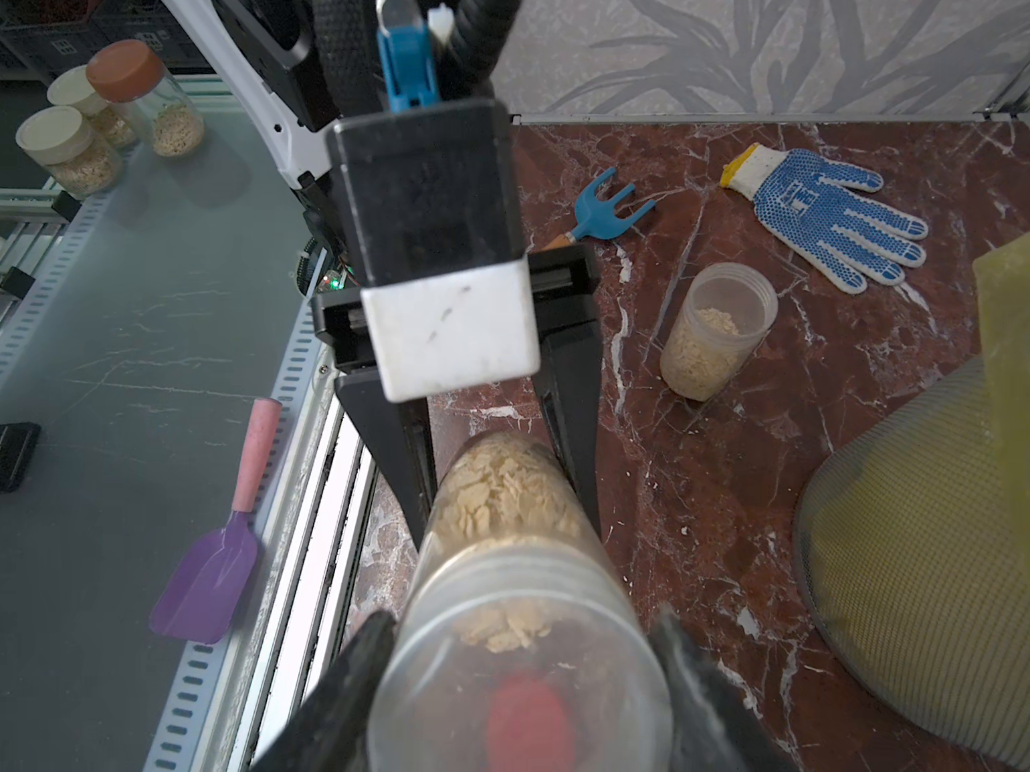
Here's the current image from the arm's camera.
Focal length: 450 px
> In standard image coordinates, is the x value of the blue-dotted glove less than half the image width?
No.
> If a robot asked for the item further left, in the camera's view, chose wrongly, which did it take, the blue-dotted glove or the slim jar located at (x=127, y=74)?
The blue-dotted glove.
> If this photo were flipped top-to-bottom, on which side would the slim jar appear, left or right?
Left.
